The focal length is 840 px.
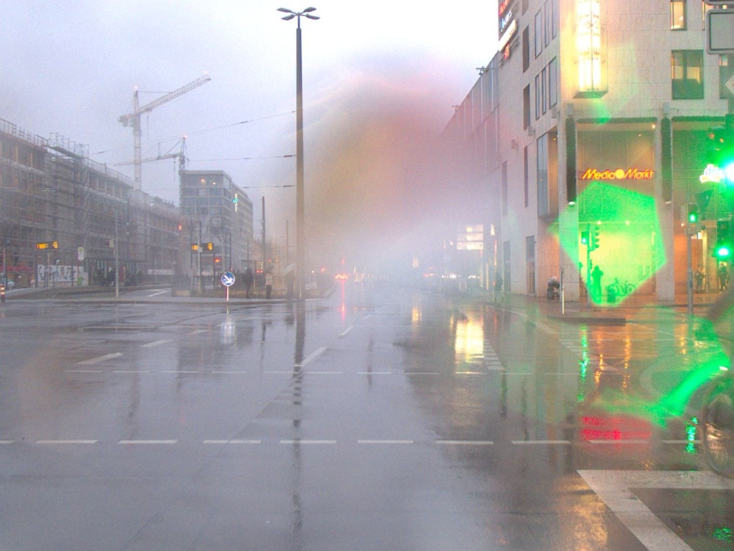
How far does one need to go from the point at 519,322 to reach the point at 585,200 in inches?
443

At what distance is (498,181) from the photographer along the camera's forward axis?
5564 centimetres

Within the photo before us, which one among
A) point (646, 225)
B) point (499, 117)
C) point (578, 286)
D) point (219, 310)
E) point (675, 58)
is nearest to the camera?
point (675, 58)

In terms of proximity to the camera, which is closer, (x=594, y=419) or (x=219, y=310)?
(x=594, y=419)

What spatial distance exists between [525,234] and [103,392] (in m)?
45.7

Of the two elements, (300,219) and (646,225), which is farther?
(646,225)

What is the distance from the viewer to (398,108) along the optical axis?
55.5 meters

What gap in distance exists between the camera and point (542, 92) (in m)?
48.7

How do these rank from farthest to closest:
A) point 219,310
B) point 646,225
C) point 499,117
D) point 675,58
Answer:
point 499,117, point 646,225, point 219,310, point 675,58

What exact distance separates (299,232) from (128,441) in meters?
38.0

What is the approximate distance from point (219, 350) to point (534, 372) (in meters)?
24.3

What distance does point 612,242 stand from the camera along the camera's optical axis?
50190mm

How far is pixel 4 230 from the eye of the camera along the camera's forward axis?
58.4 m

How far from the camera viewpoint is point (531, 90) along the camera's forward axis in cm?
5141

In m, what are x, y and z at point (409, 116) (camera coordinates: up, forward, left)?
(10.06, 55.68, -2.82)

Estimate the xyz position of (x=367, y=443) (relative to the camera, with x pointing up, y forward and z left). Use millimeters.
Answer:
(-1426, 7497, -5)

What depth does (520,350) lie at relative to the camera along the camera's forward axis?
2187 inches

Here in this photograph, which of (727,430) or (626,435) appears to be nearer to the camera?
(727,430)

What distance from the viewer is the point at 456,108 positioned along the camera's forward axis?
55.3m

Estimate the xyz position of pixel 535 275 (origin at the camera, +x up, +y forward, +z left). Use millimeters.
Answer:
(-5, 50834, -10266)

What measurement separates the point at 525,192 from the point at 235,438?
1877 inches

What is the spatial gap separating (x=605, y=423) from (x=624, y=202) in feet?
135

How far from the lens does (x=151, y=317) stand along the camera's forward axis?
38275 millimetres
